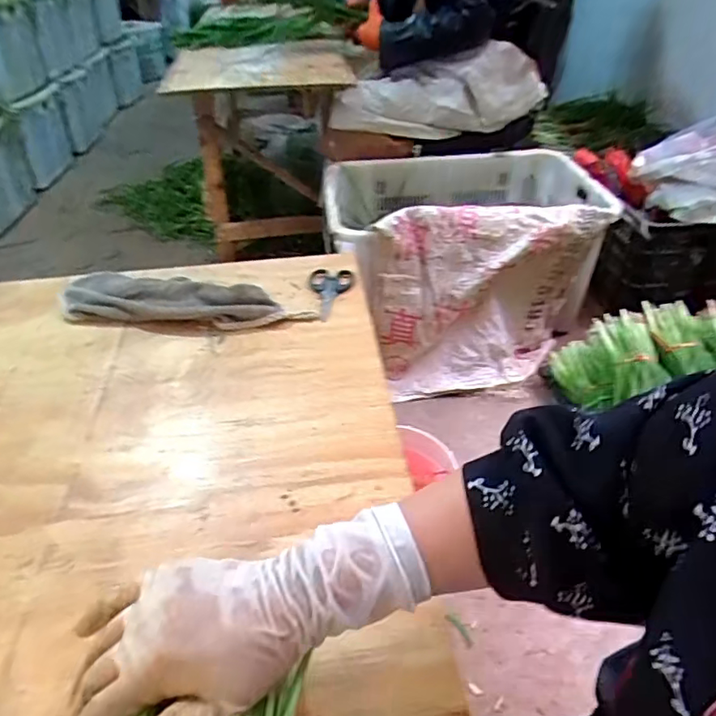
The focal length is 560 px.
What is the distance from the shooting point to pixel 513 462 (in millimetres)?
319

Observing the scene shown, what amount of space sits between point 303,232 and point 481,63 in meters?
0.85

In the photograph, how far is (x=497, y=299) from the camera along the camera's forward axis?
4.554ft

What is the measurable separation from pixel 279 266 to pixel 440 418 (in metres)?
0.67

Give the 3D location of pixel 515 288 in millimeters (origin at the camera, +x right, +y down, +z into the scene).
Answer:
(395, -174, 1395)

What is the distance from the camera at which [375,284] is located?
4.197ft

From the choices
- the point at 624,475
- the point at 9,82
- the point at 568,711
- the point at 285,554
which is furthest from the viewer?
the point at 9,82

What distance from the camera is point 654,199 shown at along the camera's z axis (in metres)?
1.66

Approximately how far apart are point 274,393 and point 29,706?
1.085ft

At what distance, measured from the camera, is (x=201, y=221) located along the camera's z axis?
6.882ft

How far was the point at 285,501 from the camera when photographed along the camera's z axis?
0.49m

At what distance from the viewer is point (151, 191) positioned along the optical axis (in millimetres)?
2441

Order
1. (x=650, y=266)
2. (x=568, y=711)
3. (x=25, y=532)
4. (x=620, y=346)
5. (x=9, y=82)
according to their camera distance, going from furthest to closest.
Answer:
(x=9, y=82) → (x=650, y=266) → (x=620, y=346) → (x=568, y=711) → (x=25, y=532)

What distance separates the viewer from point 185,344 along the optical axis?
0.68 meters

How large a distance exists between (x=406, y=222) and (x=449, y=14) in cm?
89.6

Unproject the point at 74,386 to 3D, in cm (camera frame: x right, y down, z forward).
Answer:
(-31.8, 3.2, 62.3)

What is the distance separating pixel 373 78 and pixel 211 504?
1.80 m

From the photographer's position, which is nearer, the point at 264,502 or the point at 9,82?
the point at 264,502

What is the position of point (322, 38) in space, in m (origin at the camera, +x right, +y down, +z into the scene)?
(-0.121, -1.100, 1.915)

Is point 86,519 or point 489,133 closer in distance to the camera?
point 86,519

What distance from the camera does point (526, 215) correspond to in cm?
135.4

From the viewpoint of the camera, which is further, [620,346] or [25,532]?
[620,346]

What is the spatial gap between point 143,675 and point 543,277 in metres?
1.34
